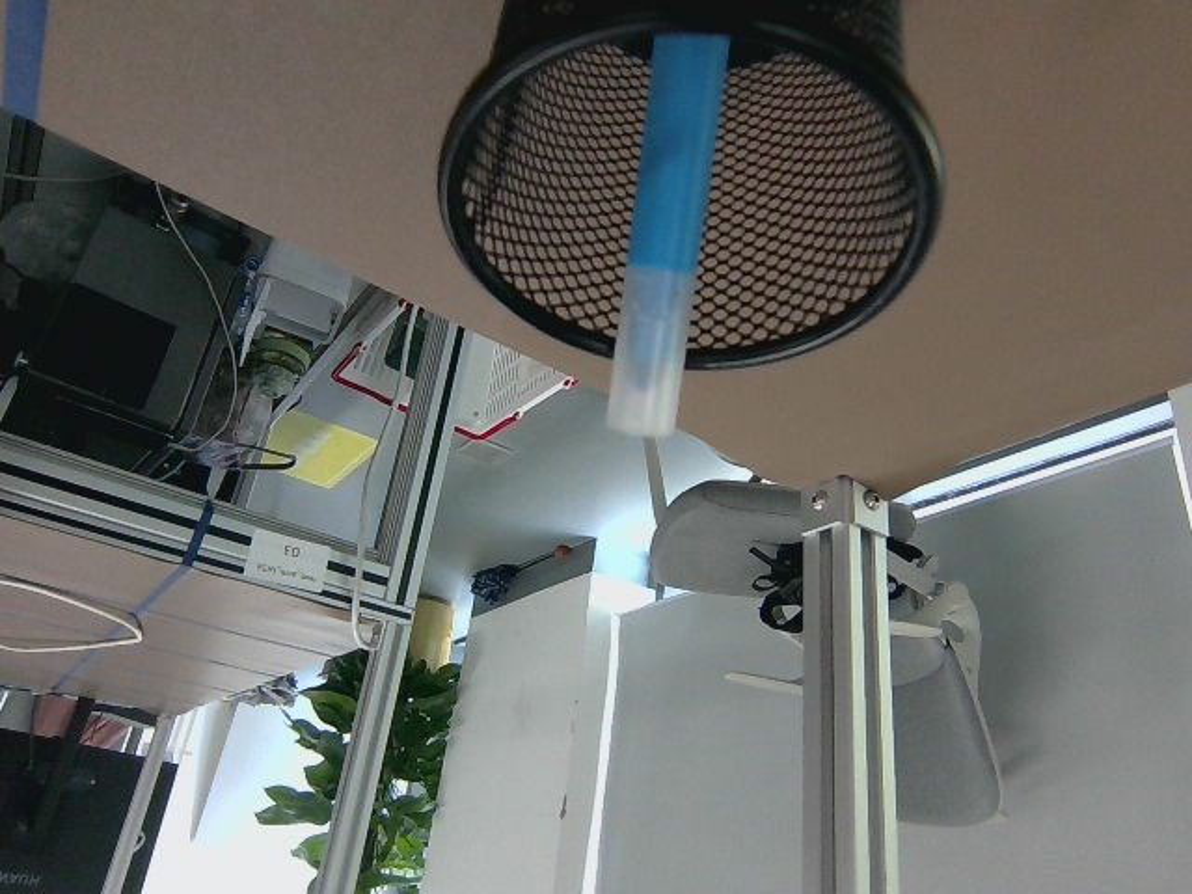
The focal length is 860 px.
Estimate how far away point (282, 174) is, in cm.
29.4
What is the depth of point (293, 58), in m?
0.251
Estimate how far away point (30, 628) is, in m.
1.179
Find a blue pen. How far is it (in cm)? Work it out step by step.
Location: (662, 205)
Opposite edges: (631, 229), (701, 238)
Apparent size = √((701 − 631)² + (238 − 229)²) = 71 px
True size ≈ 1.3 cm
Distance from the camera = focal length × true size / apparent size = 860 × 1.3 / 71 = 15.7 cm
